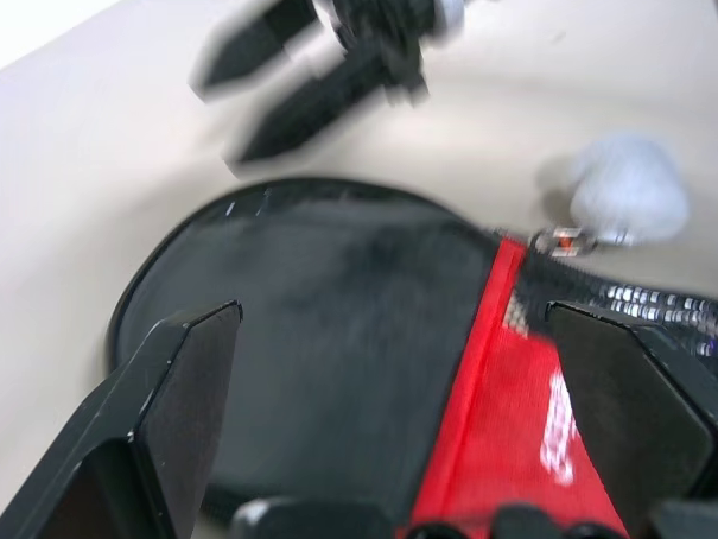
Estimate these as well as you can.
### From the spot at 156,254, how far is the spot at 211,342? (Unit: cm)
18.5 cm.

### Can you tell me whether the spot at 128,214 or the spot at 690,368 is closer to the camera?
The spot at 690,368.

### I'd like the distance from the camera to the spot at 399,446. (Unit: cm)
18.6 cm.

